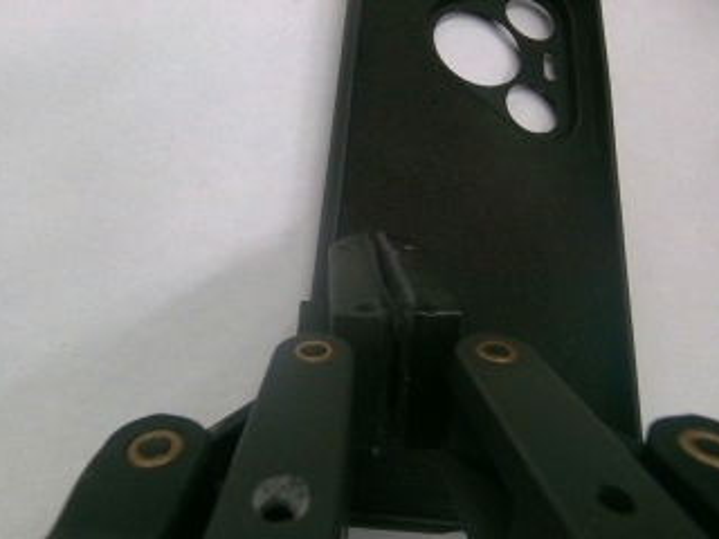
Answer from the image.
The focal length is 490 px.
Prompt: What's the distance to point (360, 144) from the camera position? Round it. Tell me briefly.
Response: Close to 12 centimetres.

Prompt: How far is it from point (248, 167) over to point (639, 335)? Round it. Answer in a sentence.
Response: It's about 11 centimetres.

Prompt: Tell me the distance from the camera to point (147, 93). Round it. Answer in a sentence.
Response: I'd say 11 centimetres.

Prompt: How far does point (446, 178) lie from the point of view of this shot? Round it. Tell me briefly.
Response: Approximately 12 centimetres.

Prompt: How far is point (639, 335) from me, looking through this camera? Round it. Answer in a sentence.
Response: That's 14 centimetres.

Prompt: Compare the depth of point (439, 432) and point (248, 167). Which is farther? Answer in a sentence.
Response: Point (248, 167) is further away.

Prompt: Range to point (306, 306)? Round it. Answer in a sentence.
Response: I'd estimate 11 centimetres.

